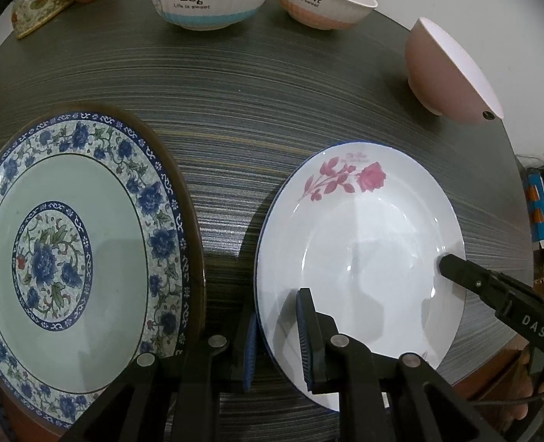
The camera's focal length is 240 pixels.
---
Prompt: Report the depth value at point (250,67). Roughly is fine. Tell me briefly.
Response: 164 mm from the camera.

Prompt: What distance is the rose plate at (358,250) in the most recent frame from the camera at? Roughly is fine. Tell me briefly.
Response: Its depth is about 141 mm.

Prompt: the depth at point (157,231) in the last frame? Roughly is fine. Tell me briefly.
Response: Point (157,231) in the last frame sits about 106 mm away.

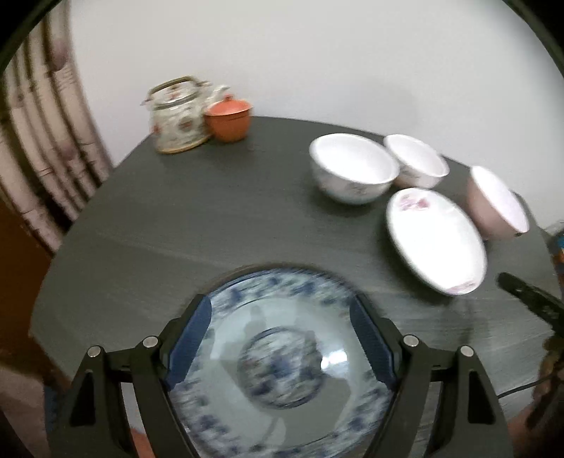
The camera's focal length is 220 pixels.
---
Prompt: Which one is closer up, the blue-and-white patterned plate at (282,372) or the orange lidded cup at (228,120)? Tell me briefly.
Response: It's the blue-and-white patterned plate.

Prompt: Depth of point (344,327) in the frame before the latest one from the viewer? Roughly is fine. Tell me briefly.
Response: 131 mm.

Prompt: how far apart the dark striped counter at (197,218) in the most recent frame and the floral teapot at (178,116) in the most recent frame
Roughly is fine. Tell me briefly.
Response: Looks like 206 mm.

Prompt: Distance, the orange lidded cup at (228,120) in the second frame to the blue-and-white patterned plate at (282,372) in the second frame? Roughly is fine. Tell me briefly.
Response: About 362 mm, straight-line.

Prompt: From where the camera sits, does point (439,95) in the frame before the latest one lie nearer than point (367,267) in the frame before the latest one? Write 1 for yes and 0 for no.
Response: 0

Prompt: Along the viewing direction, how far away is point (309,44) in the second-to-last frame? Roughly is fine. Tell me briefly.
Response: 193 mm, roughly.

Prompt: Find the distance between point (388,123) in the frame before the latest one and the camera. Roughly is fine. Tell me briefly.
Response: Close to 192 mm.

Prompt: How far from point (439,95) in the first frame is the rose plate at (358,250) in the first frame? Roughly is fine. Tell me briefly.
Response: I'd say 188 mm.

